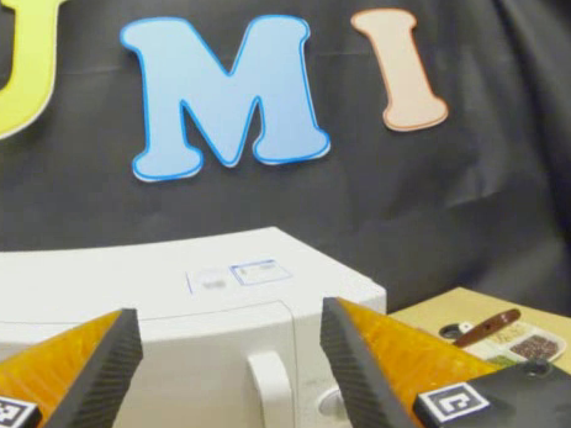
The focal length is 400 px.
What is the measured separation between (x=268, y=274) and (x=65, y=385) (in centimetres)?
26.3

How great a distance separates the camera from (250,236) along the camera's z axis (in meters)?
0.494

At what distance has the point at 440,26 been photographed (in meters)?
0.865

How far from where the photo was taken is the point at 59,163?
553 millimetres

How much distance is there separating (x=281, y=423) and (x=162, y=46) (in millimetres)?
648

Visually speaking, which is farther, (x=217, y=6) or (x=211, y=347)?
(x=217, y=6)

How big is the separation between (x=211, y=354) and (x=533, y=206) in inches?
37.74

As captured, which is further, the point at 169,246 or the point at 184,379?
the point at 169,246

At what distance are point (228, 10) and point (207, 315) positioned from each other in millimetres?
642

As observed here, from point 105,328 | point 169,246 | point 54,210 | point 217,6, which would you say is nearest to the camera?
point 105,328

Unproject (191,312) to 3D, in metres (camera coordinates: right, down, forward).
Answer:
(-0.064, 0.084, 0.275)

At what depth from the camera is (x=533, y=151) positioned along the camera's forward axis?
2.975ft

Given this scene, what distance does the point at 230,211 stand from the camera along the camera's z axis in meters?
0.667

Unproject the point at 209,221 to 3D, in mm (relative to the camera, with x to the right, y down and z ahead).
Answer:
(-127, 16, 655)

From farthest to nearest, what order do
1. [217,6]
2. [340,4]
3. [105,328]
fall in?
[340,4], [217,6], [105,328]

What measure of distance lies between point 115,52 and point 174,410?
0.613m

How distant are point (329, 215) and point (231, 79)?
1.095ft

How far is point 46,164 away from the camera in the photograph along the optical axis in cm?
54.4

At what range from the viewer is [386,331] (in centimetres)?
13.4

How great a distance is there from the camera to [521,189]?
88.0 cm

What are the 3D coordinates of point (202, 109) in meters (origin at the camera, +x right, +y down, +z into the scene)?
(-0.140, -0.201, 0.638)

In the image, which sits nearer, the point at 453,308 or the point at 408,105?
the point at 453,308

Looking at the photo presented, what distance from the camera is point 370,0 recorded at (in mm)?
775
